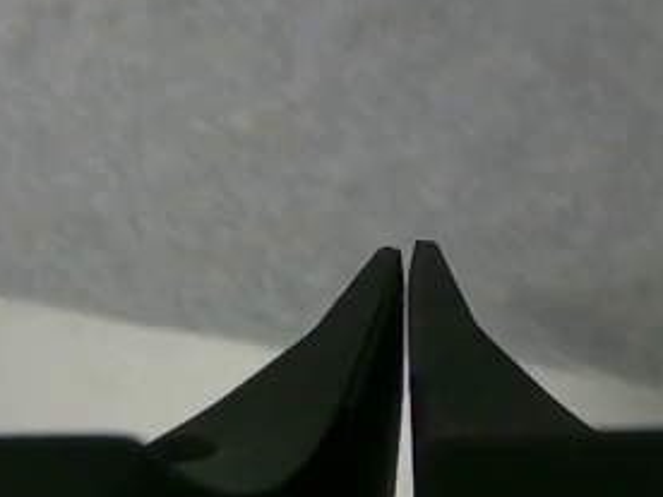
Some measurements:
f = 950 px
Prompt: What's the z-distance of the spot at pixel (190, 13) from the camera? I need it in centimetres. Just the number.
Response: 30.8

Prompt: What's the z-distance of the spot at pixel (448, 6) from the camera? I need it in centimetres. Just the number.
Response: 24.5

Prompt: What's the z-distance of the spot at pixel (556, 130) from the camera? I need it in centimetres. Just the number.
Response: 22.7

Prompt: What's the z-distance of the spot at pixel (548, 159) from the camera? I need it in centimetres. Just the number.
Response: 22.9

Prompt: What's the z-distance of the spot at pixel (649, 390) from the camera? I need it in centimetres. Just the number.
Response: 21.7

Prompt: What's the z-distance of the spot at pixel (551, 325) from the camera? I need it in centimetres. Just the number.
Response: 23.2

